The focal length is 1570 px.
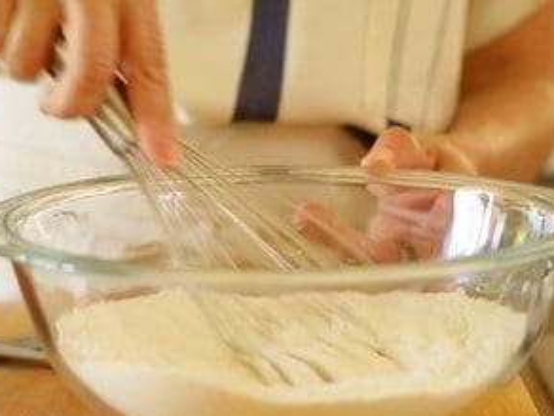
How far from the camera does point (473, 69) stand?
123cm

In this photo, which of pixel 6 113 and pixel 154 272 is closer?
pixel 154 272

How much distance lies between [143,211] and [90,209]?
0.03 metres

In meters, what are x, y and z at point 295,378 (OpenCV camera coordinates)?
(0.01, 0.07, 0.64)

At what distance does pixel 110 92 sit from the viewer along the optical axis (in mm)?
678

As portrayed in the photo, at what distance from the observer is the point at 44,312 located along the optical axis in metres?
0.66

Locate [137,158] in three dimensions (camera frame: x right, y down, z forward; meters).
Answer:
(-0.06, -0.02, 0.70)

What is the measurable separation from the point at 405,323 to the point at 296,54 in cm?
44

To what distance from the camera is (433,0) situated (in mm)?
1098

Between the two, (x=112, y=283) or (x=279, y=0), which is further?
(x=279, y=0)

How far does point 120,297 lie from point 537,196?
22cm

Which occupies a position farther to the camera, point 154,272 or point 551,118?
point 551,118

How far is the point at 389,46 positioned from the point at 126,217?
371 mm

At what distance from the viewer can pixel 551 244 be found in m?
0.65

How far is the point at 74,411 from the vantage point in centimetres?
75

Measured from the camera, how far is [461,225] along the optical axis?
788mm

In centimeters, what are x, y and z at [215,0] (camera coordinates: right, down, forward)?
(-4, -14, 108)

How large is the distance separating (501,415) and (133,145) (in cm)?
22

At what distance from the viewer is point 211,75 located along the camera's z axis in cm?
106

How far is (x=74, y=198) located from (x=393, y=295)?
197mm

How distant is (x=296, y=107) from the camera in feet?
3.50
